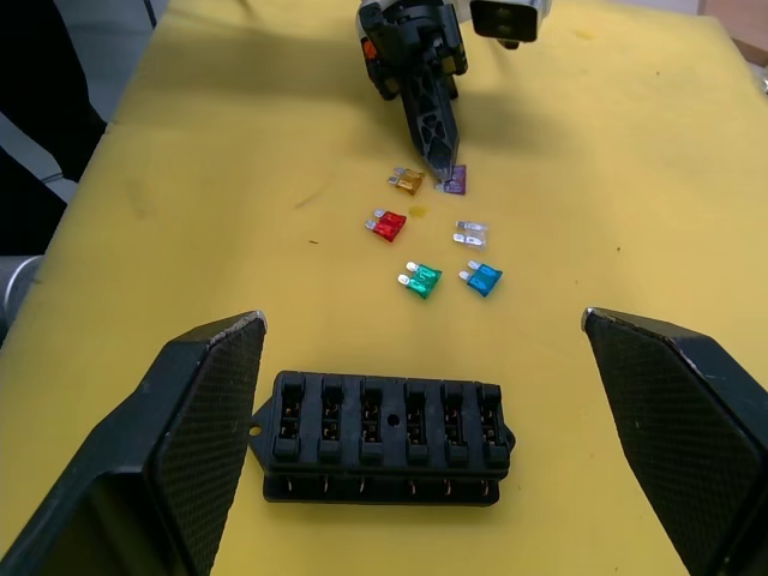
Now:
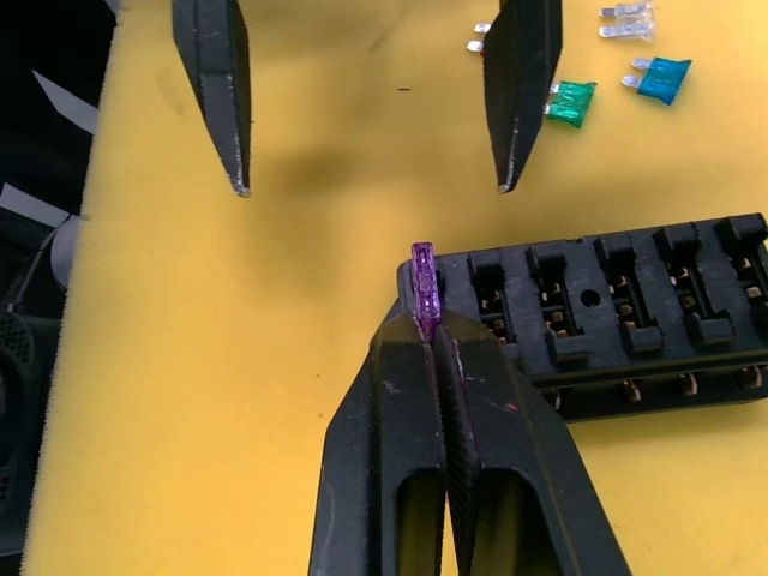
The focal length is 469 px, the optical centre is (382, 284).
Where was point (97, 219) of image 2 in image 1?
[47, 284]
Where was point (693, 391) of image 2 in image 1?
[447, 492]
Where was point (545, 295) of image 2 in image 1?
[367, 413]
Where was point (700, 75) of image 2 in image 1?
[507, 282]
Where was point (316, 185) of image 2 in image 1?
[232, 298]
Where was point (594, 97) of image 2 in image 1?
[439, 281]
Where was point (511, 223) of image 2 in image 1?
[363, 357]
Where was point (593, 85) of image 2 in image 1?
[439, 272]
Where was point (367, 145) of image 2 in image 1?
[277, 277]
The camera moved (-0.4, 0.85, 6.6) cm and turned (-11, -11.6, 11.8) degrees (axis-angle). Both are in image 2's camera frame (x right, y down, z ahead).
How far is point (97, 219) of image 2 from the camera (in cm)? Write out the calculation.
Same point in image 1: (47, 284)
Lens distortion: small
Without the rotation = (47, 284) rotated by (11, 11.6, -11.8) degrees = (170, 251)
Parallax in x = 170 - 97 = 73 px
Pixels from centre = 170 - 382 = -212 px
Depth = (focal length * move right - pixels from centre * move ahead) / parallax = (469 * (-0.4) - (-212) * 6.6) / 73 = (-187.6 - (-1399.2)) / 73 = 1211.6 / 73 = 16.6 cm
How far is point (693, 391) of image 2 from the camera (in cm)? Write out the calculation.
Same point in image 1: (447, 492)
Lens distortion: small
Without the rotation = (447, 492) rotated by (11, 11.6, -11.8) degrees = (573, 374)
Parallax in x = 573 - 693 = -120 px
Pixels from centre = 573 - 382 = 191 px
Depth = (focal length * move right - pixels from centre * move ahead) / parallax = (469 * (-0.4) - 191 * 6.6) / (-120) = (-187.6 - 1260.6) / (-120) = -1448.2 / (-120) = 12.1 cm
